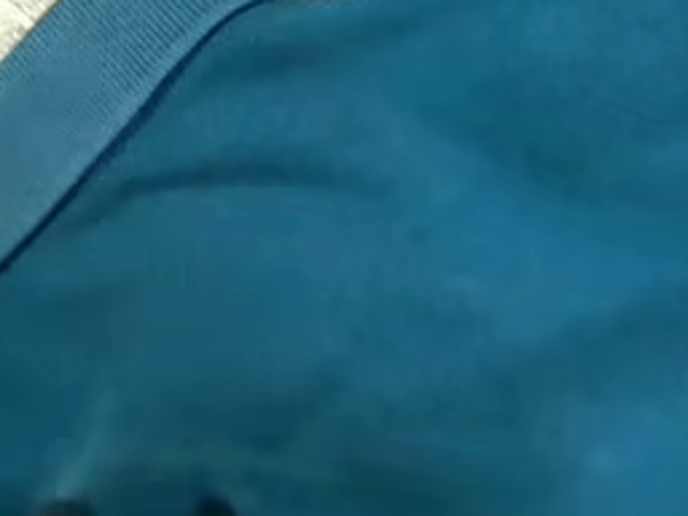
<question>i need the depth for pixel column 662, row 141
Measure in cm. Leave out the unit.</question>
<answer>21.5</answer>
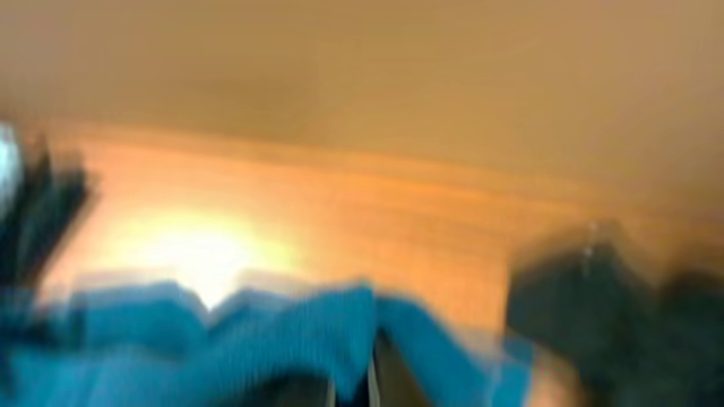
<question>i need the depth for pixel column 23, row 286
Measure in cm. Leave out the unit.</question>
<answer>54.8</answer>
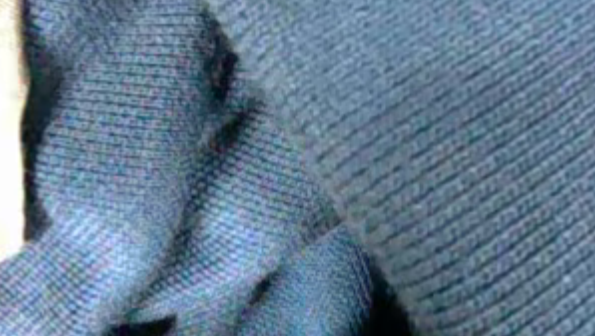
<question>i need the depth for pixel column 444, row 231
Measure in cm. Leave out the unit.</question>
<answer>6.4</answer>
